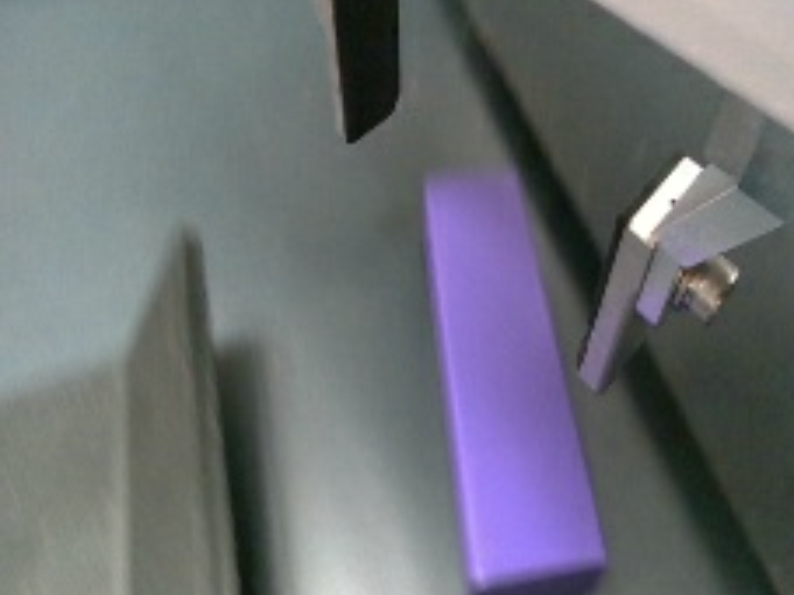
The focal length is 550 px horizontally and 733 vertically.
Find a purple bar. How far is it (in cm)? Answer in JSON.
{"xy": [526, 509], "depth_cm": 13.0}
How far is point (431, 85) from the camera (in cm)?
24.0
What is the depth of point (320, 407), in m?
0.164
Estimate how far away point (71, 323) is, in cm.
17.6
